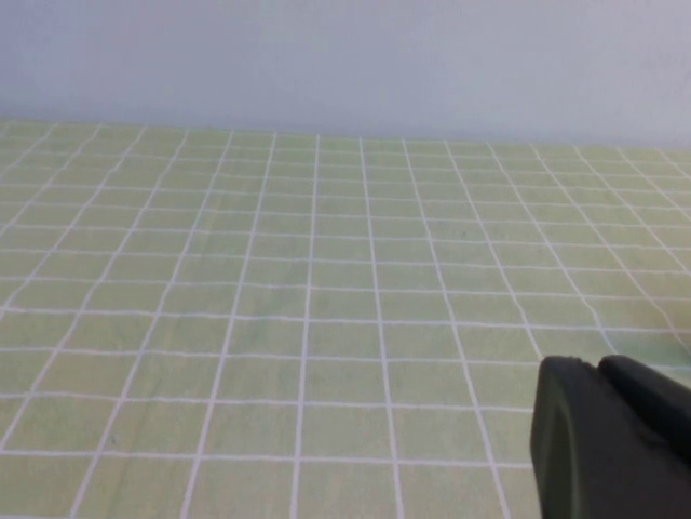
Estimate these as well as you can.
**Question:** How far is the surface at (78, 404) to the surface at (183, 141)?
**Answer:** 441mm

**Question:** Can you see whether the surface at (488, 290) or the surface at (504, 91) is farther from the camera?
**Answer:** The surface at (504, 91)

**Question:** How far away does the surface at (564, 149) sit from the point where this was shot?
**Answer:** 755mm

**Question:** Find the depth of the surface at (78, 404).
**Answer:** 366mm

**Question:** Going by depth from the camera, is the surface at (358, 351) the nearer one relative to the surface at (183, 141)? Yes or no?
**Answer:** Yes

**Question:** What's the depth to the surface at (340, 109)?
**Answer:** 754mm

